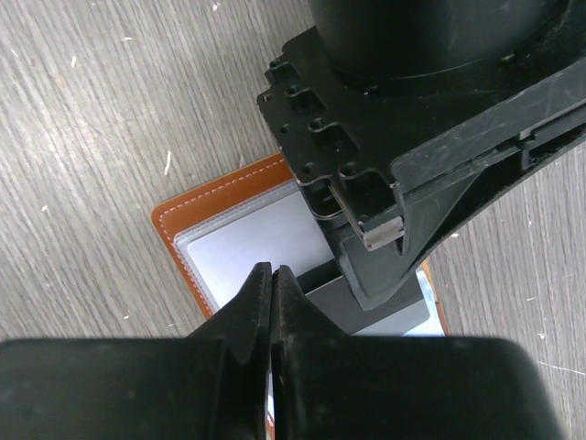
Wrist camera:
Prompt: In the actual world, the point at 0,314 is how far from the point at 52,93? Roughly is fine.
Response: 9 centimetres.

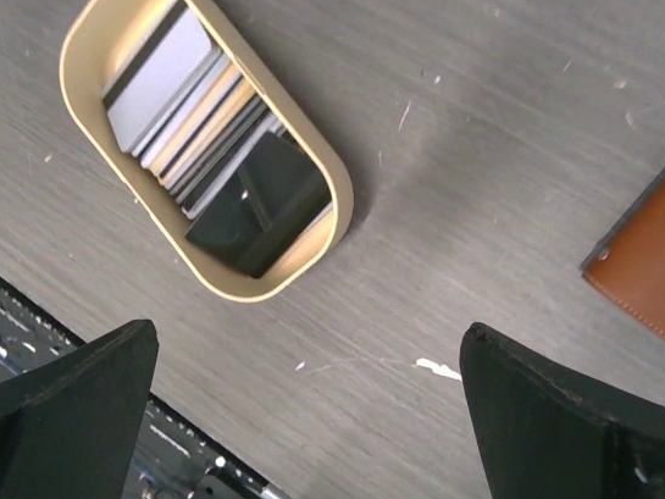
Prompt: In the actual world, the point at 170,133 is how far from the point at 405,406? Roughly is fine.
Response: 22 centimetres.

